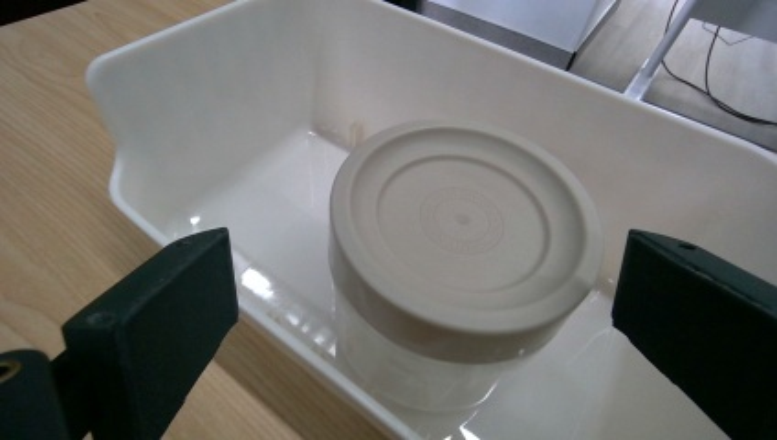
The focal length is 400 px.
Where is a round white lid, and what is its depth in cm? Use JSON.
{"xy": [464, 263], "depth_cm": 10.8}
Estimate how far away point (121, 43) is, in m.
0.325
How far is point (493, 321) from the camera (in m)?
0.092
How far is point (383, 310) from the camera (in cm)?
9.7
